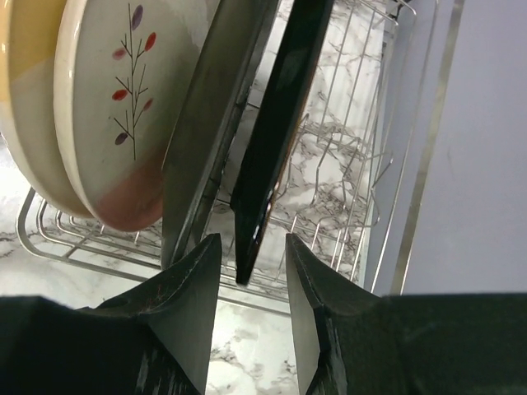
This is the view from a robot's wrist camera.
(1) To get the dish rack near (x=81, y=243) out of the picture by the shortest sideways route, do I slide it left or right?
Solution: left
(2) Swinging the camera to the left, is the dish rack near (x=81, y=243) lost from view earlier or later than the middle of the current shot?
Solution: later
